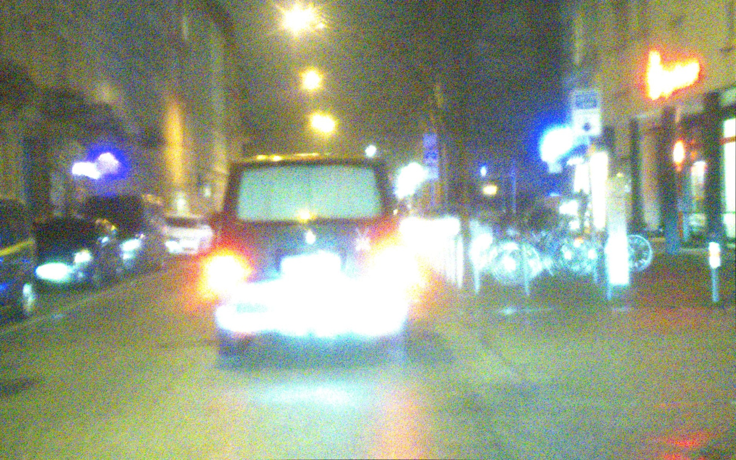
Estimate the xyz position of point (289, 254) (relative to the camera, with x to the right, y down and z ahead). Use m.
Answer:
(-0.67, 0.26, 11.66)

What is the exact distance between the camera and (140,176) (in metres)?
58.8

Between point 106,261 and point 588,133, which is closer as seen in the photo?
point 588,133

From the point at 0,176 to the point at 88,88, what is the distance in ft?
23.3

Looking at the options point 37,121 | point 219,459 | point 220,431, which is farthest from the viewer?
point 37,121

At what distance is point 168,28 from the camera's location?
67911 millimetres

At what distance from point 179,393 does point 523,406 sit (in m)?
2.75

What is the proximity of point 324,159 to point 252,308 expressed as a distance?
4.93 feet

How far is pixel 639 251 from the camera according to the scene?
20.8m

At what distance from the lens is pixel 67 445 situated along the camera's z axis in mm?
8415

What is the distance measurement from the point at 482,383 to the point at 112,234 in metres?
16.7

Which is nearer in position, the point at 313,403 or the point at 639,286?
the point at 313,403

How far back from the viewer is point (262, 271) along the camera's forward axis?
1165cm

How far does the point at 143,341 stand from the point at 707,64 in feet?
46.9

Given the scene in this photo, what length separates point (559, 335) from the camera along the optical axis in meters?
14.2

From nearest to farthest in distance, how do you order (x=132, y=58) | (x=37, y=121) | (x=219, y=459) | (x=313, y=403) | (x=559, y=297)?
(x=219, y=459)
(x=313, y=403)
(x=559, y=297)
(x=37, y=121)
(x=132, y=58)

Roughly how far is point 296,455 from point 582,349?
551 centimetres

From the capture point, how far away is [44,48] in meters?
40.6

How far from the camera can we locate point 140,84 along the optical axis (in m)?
59.4

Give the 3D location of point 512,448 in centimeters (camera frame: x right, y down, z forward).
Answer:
(91, 138, 817)

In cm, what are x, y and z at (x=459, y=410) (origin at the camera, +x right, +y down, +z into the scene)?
(67, 131, 935)

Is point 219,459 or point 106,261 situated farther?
point 106,261

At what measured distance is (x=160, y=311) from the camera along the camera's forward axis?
66.9 ft
